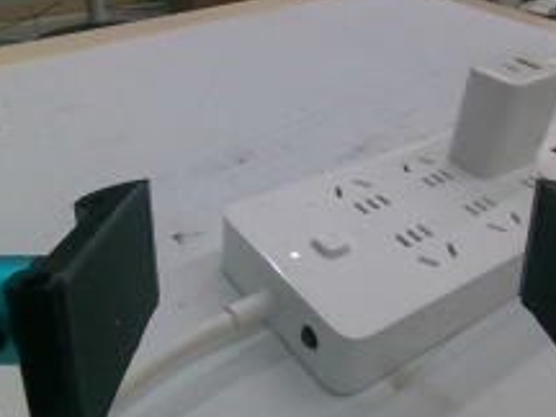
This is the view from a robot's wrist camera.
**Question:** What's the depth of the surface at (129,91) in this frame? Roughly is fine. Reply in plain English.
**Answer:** Roughly 15in from the viewpoint.

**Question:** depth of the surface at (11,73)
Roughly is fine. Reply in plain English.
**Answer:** 16in from the camera.

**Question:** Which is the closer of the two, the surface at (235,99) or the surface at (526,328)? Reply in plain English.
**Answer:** Looks like the surface at (526,328).

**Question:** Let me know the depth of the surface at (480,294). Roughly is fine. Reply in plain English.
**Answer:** 9in or so.

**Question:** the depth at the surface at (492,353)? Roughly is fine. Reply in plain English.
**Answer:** Its depth is about 9in.

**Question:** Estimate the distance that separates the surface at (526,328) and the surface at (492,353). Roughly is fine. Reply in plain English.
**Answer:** I'd say 1in.

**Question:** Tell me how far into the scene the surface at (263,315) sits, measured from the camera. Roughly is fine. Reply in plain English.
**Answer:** The surface at (263,315) sits about 8in away.

